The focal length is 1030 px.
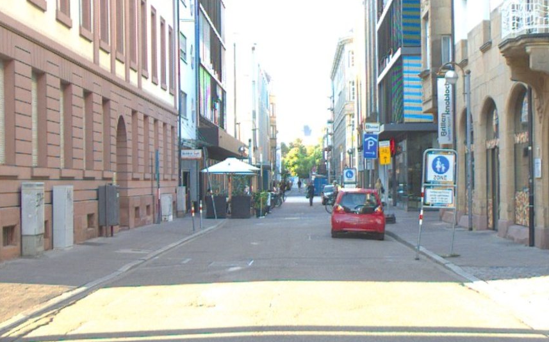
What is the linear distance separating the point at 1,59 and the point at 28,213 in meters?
3.14

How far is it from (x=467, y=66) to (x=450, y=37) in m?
3.69

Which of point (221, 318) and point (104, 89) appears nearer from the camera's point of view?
point (221, 318)

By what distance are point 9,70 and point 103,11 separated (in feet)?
36.3

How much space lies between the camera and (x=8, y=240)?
2158 cm

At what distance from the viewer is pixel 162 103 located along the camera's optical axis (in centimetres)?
4392

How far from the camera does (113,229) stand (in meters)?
32.3

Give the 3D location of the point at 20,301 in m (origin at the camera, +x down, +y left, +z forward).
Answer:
(1.78, 3.62, 14.85)

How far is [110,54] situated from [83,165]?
552 centimetres

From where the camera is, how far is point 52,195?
2504cm

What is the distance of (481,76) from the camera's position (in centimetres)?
3012

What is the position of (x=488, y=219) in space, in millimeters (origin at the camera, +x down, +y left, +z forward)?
(1375, -6343, 30463)

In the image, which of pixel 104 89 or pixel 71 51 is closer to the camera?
pixel 71 51

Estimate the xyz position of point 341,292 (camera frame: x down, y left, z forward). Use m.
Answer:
(1.71, -0.99, 15.21)

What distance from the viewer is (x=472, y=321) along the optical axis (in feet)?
39.9

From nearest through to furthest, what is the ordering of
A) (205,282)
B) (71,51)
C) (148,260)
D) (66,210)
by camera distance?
(205,282) < (148,260) < (66,210) < (71,51)

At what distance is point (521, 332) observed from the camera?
11.2 metres

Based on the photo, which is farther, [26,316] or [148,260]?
[148,260]

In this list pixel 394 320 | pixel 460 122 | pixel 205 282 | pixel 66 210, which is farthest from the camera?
pixel 460 122

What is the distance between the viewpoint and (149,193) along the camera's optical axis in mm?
40463

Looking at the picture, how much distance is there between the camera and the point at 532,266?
18.7 meters

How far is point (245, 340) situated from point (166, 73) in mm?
36605

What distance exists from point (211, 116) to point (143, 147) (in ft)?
89.2
